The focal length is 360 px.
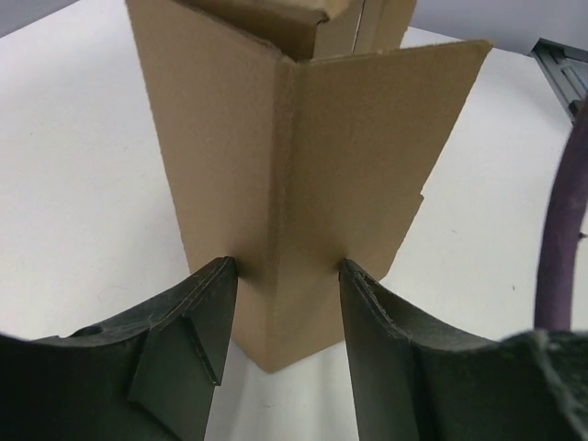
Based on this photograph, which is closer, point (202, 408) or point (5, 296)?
point (202, 408)

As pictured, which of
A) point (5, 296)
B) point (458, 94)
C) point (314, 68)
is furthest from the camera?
point (5, 296)

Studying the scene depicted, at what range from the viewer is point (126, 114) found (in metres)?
0.342

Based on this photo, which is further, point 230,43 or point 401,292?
point 401,292

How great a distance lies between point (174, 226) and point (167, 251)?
2.3 centimetres

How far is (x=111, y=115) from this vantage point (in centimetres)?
33.8

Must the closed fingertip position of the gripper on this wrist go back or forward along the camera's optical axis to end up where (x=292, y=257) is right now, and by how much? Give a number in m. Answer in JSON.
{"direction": "back", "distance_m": 0.021}

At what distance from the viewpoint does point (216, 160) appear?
4.73 inches

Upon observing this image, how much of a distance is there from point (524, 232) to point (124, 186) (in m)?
0.347

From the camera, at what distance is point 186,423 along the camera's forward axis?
0.283 feet

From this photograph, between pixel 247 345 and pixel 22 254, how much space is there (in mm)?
163

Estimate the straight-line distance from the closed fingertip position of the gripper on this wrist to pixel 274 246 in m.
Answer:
0.031

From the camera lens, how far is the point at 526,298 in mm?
275

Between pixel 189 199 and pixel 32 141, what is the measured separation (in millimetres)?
234

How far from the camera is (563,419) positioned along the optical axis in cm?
2.9

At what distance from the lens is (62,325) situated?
8.12 inches

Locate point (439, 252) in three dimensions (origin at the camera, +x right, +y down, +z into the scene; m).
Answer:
(0.115, 0.023, 0.291)

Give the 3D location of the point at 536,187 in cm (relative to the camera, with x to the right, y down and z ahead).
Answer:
(24.9, -3.8, 37.2)

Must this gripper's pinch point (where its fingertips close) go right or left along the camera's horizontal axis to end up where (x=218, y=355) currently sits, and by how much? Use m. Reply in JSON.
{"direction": "left", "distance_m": 0.022}

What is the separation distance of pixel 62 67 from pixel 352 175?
400 mm

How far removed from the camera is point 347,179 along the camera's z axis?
0.120 metres

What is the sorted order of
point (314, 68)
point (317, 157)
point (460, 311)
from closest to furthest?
1. point (314, 68)
2. point (317, 157)
3. point (460, 311)

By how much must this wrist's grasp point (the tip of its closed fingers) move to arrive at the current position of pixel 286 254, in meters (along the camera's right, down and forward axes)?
(0.001, -0.006, -0.025)

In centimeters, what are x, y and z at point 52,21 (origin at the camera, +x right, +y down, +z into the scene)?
(-30.1, -24.9, 43.7)

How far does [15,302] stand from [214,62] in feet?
0.674

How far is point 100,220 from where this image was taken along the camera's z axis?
258mm
